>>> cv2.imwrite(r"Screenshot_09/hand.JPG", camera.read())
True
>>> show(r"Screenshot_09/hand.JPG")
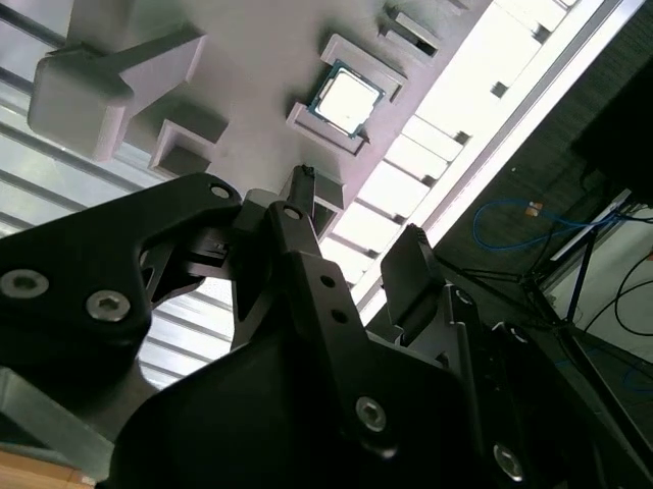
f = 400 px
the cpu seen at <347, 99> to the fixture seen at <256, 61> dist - 6 centimetres
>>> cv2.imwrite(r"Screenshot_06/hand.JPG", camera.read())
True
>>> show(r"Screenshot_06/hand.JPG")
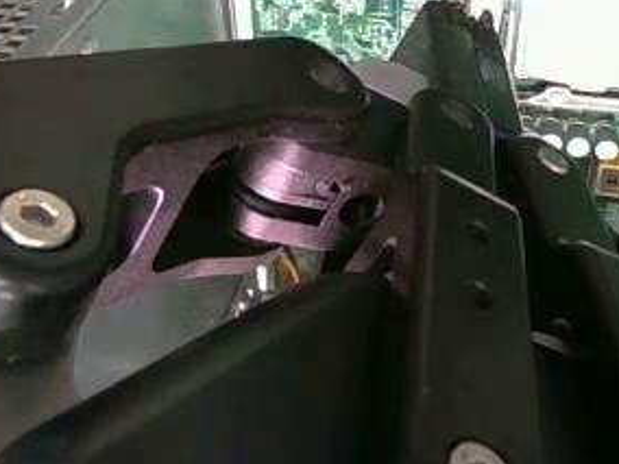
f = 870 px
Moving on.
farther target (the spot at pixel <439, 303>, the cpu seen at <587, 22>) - the cpu seen at <587, 22>
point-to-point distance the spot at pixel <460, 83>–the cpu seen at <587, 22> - 8 centimetres
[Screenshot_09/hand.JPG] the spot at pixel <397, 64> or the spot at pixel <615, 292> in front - the spot at pixel <397, 64>
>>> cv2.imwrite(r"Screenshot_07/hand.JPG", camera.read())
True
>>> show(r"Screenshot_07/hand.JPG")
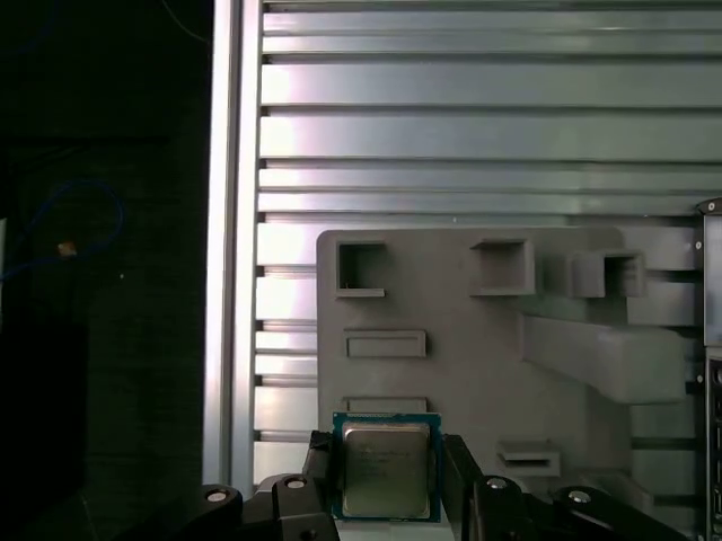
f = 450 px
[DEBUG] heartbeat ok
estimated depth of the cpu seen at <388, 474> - 15 centimetres
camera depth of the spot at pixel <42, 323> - 119 centimetres
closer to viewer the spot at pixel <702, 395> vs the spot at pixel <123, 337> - the spot at pixel <702, 395>
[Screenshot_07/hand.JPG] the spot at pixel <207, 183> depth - 119 centimetres
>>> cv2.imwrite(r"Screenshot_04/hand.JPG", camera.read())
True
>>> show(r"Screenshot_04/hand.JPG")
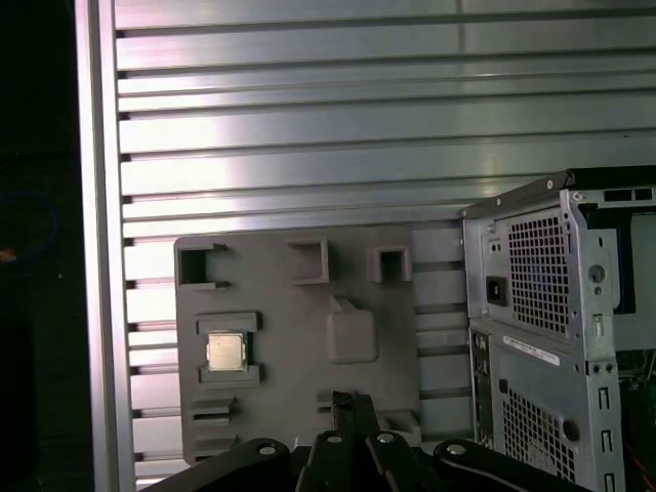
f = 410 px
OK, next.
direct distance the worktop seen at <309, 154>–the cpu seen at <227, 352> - 20 centimetres
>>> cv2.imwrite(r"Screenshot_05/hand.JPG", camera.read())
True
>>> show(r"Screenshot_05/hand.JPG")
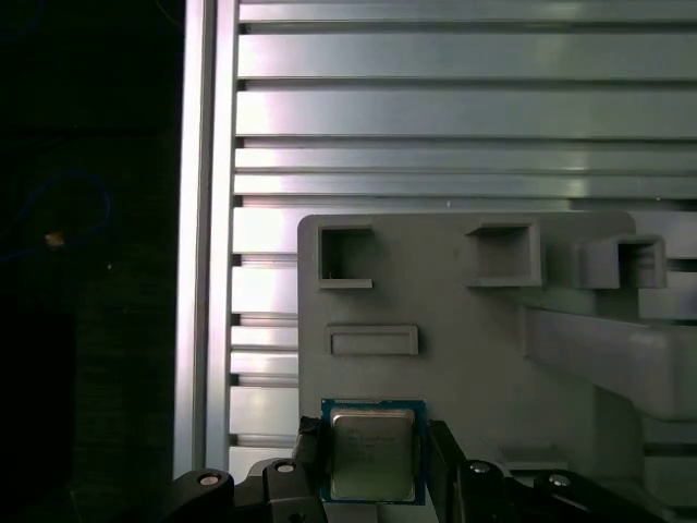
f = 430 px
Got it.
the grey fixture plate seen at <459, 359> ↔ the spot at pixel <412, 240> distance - 8 centimetres
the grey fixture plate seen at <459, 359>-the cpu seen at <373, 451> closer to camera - the cpu
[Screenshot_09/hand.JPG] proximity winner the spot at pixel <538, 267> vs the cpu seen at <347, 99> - the cpu seen at <347, 99>
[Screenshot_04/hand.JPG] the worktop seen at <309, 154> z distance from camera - 39 centimetres
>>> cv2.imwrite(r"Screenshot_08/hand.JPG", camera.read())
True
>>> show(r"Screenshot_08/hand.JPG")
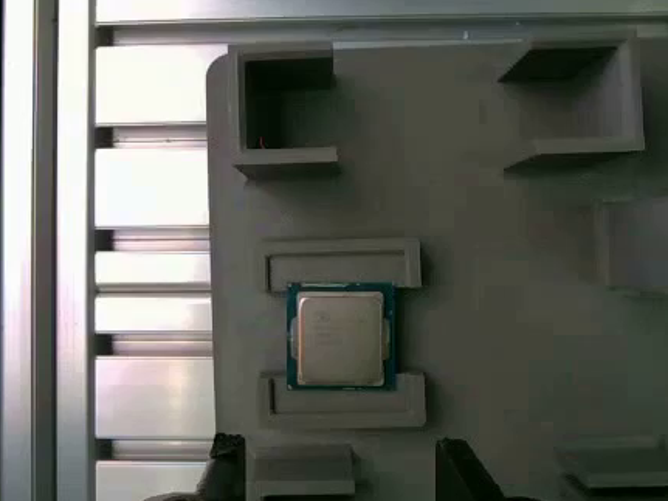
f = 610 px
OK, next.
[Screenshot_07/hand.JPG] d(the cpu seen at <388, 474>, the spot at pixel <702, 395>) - 28 centimetres
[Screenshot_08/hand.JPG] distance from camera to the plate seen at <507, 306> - 21 centimetres
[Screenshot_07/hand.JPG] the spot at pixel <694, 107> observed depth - 32 centimetres
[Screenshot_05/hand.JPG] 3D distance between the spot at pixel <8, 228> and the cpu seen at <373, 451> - 140 centimetres
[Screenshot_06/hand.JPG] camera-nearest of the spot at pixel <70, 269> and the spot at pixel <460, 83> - the spot at pixel <70, 269>
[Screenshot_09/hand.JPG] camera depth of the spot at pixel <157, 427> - 6 centimetres
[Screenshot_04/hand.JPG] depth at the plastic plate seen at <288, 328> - 37 centimetres
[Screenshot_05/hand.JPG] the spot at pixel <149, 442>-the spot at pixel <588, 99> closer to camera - the spot at pixel <588, 99>
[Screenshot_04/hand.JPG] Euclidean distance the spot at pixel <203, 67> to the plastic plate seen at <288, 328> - 26 centimetres
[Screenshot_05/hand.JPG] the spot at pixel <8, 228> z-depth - 116 centimetres
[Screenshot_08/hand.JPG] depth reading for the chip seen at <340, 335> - 21 centimetres
